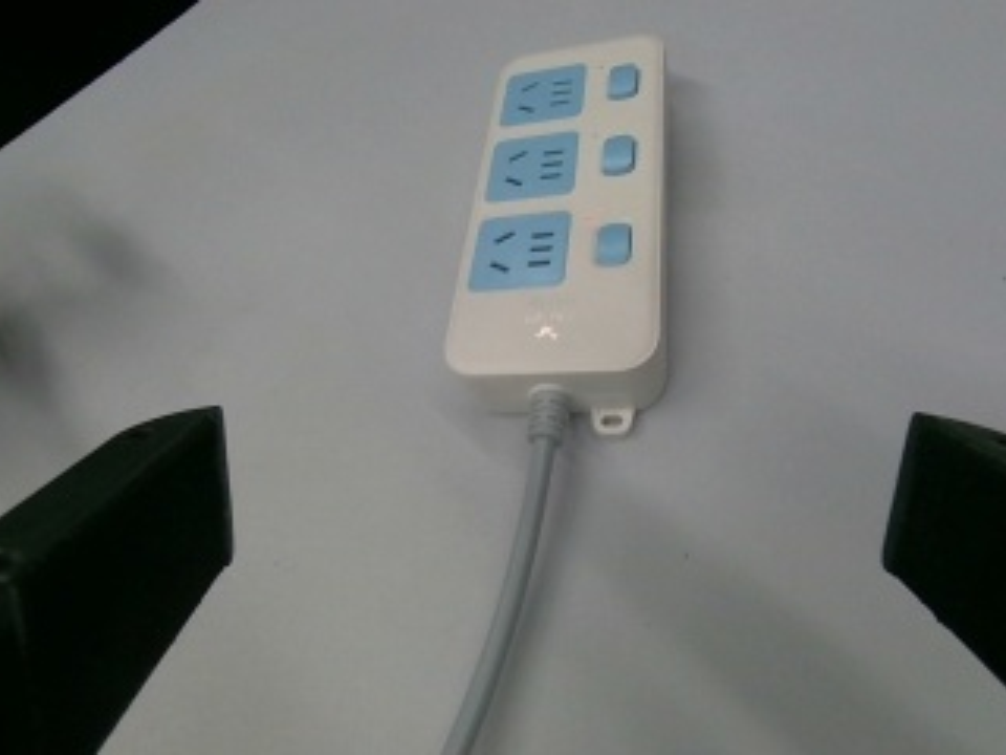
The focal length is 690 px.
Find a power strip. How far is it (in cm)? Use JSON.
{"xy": [558, 290], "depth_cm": 22.8}
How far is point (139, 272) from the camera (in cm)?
35.5
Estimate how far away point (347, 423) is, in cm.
26.3
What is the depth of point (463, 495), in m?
0.23
